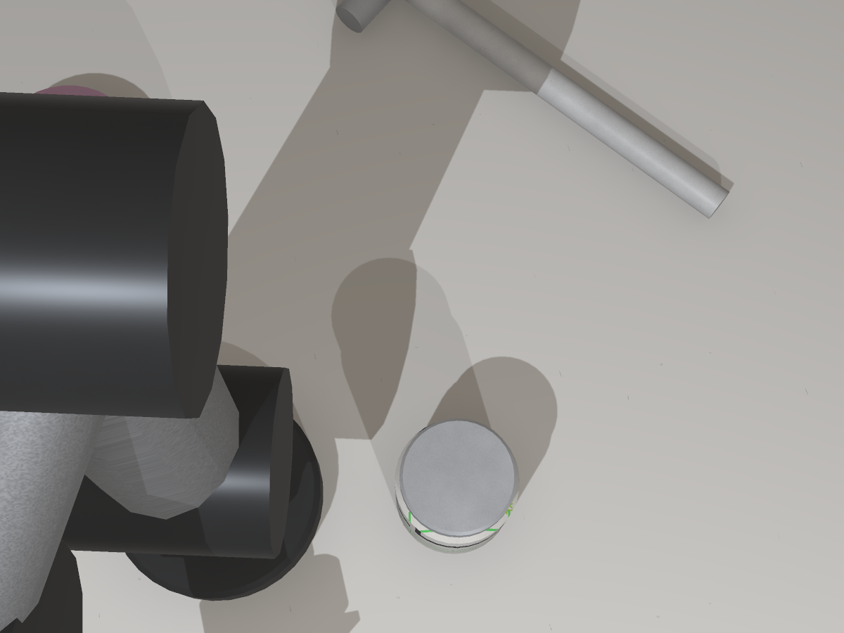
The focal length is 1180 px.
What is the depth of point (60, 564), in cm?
52.6
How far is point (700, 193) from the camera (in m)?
0.875
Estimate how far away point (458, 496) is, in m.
0.737
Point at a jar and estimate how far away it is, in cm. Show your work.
Pixel: (456, 485)
Opposite edges: (402, 450), (506, 519)
Size in the image = √((506 − 402)² + (519 − 450)²) = 125 px
Physical size ≈ 7.7 cm
Depth = focal length × physical size ÷ size in the image = 1180 × 7.7 ÷ 125 = 72.7 cm
